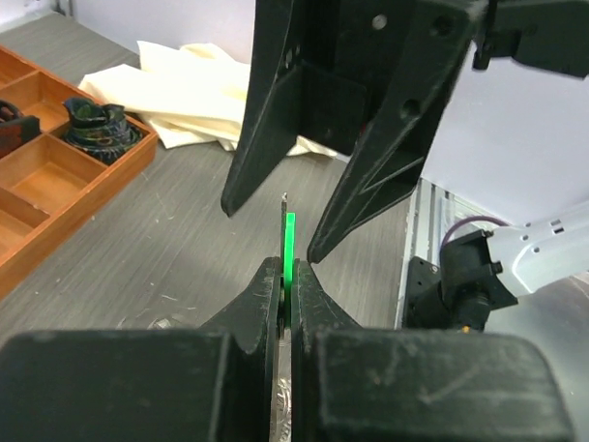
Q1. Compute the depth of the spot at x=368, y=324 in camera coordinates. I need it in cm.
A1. 48.4cm

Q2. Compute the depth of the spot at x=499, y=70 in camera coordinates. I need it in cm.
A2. 57.6cm

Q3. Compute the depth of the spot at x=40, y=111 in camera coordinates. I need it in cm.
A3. 49.4cm

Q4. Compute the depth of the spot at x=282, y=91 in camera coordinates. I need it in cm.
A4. 19.2cm

